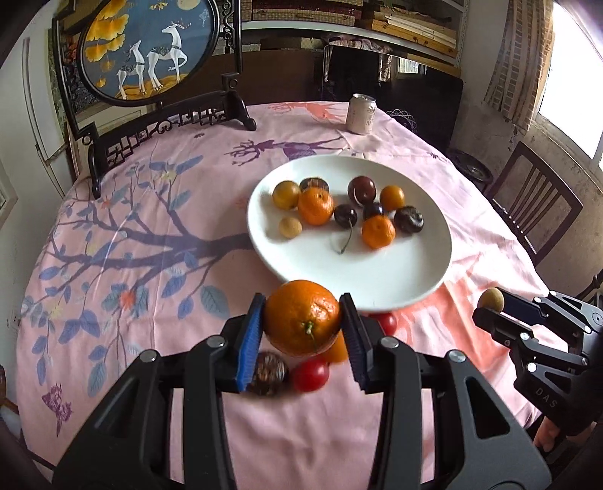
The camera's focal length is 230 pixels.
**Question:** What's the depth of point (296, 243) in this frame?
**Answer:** Approx. 26.2 centimeters.

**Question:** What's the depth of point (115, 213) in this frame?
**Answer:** Approx. 29.0 centimeters.

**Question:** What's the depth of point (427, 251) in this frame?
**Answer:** Approx. 26.1 centimeters.

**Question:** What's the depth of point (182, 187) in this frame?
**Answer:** Approx. 32.5 centimeters.

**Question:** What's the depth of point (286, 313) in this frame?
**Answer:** Approx. 9.9 centimeters.

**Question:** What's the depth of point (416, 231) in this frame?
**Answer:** Approx. 27.2 centimeters.

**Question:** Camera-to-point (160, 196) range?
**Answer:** Approx. 31.4 centimeters.

